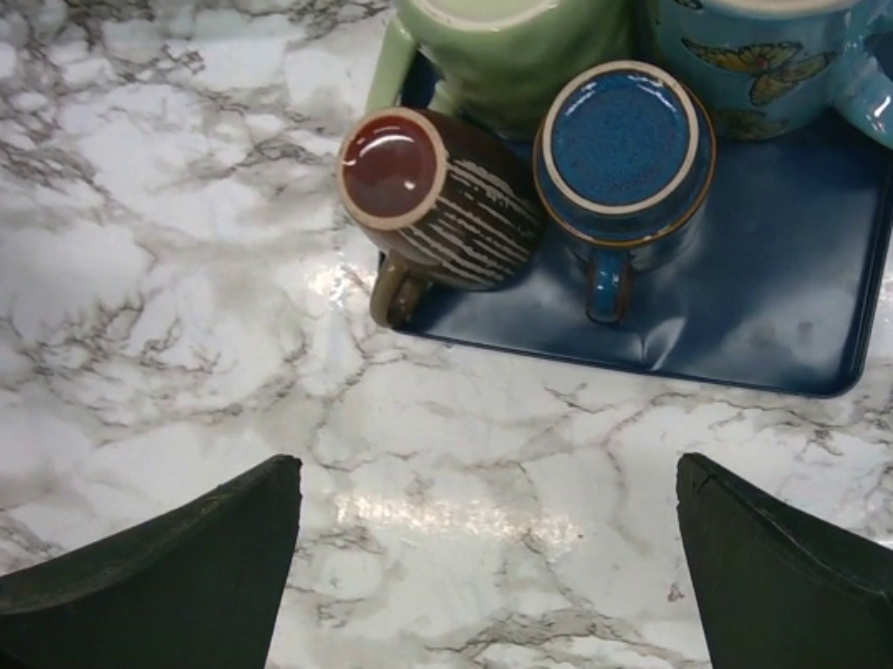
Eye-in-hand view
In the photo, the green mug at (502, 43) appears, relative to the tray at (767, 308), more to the left.
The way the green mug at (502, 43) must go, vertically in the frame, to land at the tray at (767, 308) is down.
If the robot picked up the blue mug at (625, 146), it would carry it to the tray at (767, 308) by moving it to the right in the frame.
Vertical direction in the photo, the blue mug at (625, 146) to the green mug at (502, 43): up.
